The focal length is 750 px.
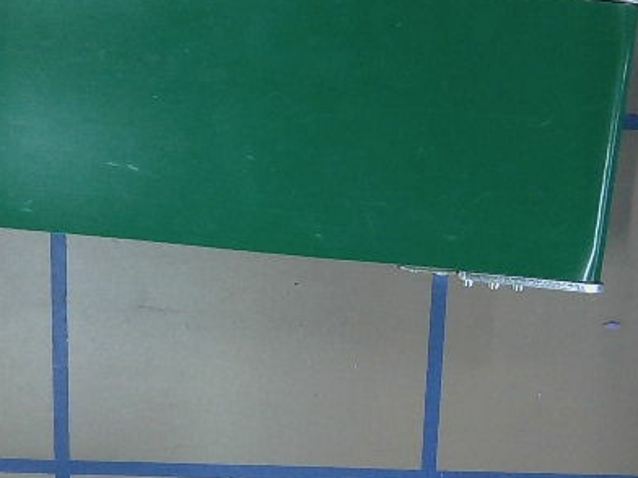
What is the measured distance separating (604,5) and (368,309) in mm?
227

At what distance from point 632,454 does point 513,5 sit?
1.000 feet

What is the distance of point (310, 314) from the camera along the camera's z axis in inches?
19.15

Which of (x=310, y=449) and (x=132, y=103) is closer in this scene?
(x=132, y=103)

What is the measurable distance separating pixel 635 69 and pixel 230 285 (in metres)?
0.287

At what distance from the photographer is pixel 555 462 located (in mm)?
494

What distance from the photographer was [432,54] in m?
0.396

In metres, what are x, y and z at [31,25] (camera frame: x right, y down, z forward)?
(-0.151, -0.113, 0.405)

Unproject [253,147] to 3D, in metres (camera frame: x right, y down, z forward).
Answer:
(-0.035, -0.050, 0.408)

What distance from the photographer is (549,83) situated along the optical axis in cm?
39.5

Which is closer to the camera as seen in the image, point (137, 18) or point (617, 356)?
point (137, 18)

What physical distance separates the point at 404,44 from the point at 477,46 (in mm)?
39

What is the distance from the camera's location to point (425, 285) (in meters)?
0.480

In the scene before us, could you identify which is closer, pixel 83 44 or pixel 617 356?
pixel 83 44

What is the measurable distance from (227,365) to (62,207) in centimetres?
14.9

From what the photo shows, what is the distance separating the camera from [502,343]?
48.4 cm

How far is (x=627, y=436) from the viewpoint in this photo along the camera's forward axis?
0.490 metres

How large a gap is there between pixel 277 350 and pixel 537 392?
0.173m

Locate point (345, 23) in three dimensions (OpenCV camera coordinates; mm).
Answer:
(14, -113, 396)

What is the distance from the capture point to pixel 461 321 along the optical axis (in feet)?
1.584

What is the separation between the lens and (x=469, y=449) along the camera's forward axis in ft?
1.625
